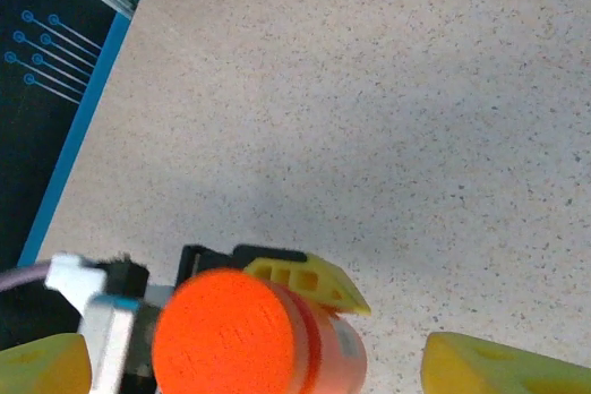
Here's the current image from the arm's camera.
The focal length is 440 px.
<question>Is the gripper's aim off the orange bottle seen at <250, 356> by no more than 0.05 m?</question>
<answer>yep</answer>
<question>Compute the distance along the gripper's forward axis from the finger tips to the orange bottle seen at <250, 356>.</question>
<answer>Roughly 30 mm.</answer>
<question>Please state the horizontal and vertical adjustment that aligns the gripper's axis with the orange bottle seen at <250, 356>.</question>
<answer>Left: 1 mm; down: 32 mm.</answer>
